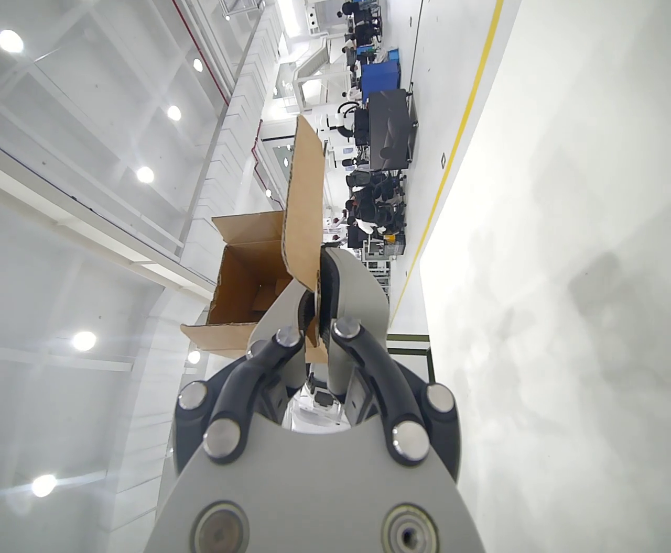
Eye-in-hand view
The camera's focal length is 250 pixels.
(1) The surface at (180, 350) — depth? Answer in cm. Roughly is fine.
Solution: 390cm.
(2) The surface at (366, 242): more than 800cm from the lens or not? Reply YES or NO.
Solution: NO.
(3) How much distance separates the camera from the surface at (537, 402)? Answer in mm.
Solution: 237mm.
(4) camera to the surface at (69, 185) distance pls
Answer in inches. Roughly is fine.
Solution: 114in.
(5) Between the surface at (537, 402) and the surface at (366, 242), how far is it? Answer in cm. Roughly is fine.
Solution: 350cm.
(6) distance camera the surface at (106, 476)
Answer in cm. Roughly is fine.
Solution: 295cm.
